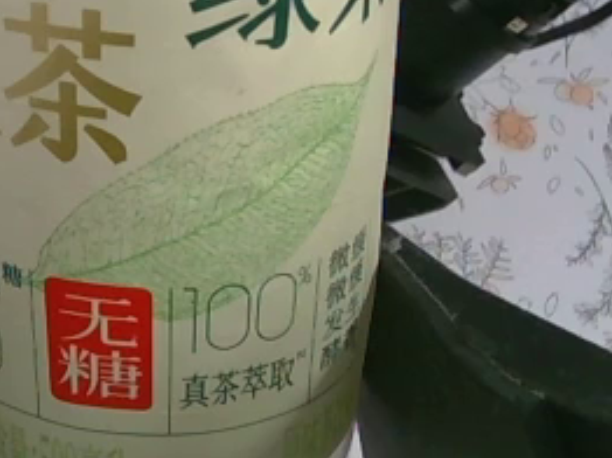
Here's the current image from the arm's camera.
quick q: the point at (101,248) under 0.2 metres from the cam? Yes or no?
Yes.
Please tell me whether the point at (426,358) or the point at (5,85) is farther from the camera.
The point at (426,358).
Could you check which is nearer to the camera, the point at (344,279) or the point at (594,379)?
The point at (594,379).
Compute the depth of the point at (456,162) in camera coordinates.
0.347 metres.
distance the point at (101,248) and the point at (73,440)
0.027 metres.
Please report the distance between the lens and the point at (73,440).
0.107 metres.
